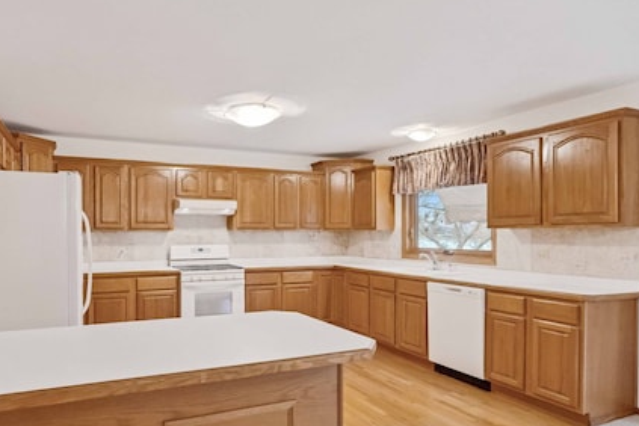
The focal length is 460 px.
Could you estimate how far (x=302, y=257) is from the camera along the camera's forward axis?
6.22 meters

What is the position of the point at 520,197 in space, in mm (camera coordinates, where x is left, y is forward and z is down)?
(-1572, 3922, -113)

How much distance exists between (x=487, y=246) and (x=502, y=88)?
1701 millimetres

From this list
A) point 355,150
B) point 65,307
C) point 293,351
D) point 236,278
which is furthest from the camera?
point 355,150

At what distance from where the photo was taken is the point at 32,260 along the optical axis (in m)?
2.47

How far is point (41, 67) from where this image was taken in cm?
276

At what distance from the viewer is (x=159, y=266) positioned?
5.03 metres

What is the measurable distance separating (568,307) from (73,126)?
443 centimetres

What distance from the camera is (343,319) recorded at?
567 cm

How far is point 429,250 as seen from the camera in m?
5.33

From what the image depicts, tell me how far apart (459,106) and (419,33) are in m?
1.58

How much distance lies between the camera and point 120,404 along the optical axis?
1.32m

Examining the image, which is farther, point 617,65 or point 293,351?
point 617,65

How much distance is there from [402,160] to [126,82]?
3.34m

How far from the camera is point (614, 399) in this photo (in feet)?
10.9

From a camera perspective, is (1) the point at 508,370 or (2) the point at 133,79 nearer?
(2) the point at 133,79

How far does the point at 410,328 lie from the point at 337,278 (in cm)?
138

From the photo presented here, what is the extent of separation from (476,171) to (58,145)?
4.27 m

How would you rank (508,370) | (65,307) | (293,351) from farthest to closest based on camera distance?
(508,370)
(65,307)
(293,351)

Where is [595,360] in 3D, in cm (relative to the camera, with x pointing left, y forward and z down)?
(-179, 322, 98)

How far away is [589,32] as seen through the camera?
2661 millimetres

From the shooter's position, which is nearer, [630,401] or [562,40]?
[562,40]

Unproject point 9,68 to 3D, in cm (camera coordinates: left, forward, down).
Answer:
(197, 275, -92)
